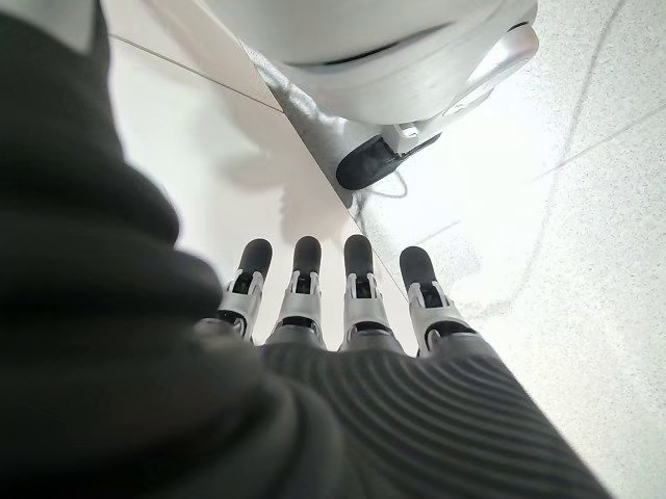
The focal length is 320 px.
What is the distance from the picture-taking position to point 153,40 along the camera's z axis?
0.258m

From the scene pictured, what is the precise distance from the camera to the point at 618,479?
1.663ft

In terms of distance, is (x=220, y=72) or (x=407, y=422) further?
(x=220, y=72)

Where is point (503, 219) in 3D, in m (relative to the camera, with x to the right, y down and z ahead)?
(0.296, -0.018, 0.509)

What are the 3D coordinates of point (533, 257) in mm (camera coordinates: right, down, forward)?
(338, 39, 506)

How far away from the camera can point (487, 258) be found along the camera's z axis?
52.5 centimetres

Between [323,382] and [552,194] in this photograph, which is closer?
[323,382]

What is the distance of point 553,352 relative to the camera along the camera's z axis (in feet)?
1.701

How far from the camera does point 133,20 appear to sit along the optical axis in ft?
0.805

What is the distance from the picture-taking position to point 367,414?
0.183ft

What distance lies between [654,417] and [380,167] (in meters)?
0.538

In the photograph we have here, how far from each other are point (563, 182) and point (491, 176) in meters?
0.091

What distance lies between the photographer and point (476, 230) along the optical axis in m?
0.523

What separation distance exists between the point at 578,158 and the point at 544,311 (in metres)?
0.230

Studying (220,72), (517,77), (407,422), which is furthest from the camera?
(517,77)

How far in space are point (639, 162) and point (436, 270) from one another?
0.973 ft

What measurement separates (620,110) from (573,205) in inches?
5.22

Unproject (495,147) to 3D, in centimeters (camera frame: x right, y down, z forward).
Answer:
(27.6, -12.5, 49.4)

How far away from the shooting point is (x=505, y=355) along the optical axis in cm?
54.2

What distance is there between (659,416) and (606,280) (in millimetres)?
213

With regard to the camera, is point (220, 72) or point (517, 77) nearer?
point (220, 72)

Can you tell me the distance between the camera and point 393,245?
566mm

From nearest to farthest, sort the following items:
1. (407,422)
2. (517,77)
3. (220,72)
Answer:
(407,422)
(220,72)
(517,77)
